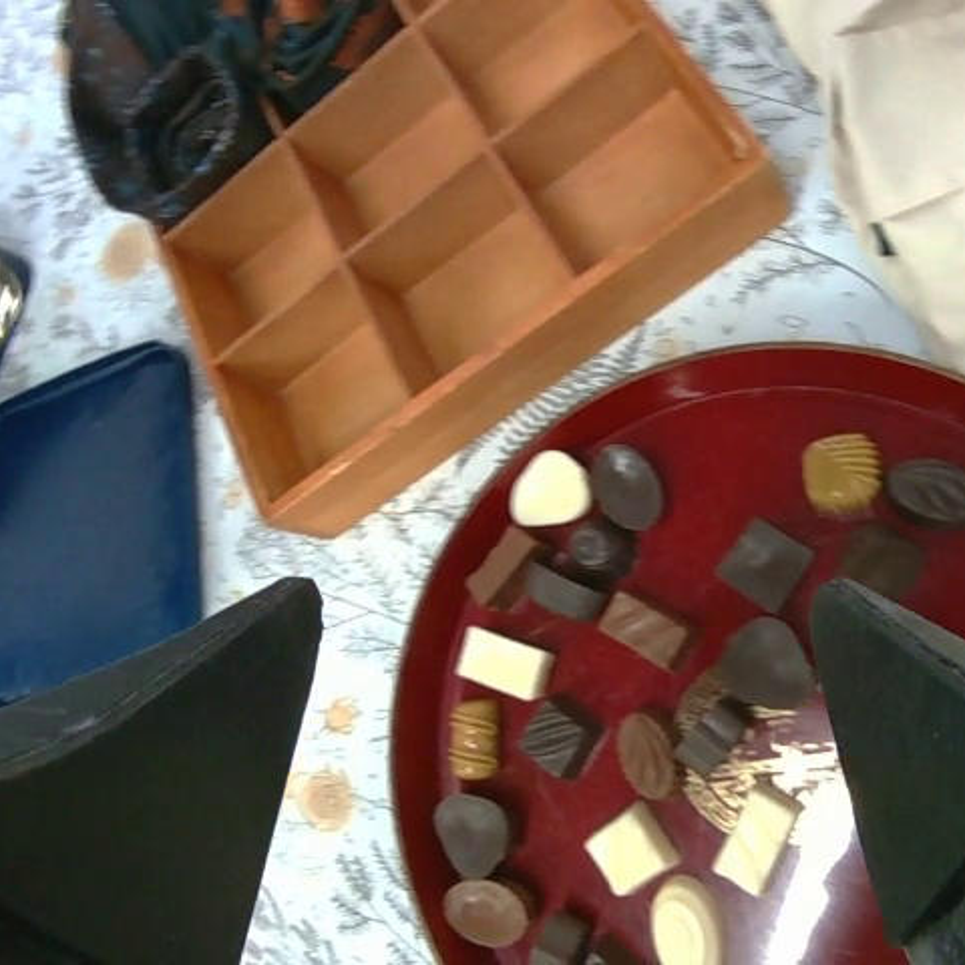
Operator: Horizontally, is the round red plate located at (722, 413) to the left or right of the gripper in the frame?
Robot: right
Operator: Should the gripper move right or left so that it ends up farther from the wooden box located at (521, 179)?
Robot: right
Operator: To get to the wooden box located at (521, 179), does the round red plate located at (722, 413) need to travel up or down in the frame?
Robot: up
